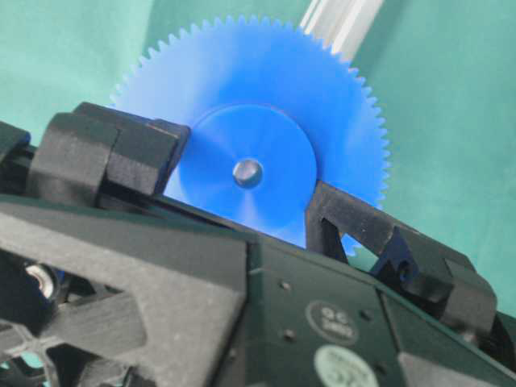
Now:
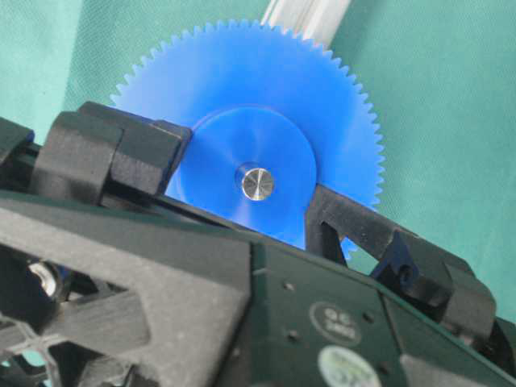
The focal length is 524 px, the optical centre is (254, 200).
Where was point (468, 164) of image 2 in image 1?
[469, 152]
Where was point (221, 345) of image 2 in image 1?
moved
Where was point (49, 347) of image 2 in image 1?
on the gripper
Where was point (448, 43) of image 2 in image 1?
[456, 49]
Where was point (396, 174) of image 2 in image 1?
[408, 161]
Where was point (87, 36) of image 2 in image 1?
[150, 38]
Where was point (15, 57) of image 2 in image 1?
[88, 56]
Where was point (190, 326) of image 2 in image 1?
moved
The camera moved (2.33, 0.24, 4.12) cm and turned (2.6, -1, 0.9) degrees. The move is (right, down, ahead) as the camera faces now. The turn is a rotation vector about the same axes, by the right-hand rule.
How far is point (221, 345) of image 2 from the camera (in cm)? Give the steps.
In image 1: it moved, so can't triangulate
Depth ≈ 9.0 cm
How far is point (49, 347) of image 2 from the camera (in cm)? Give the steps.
In image 1: it moves with the camera, so can't triangulate
Depth ≈ 9.7 cm
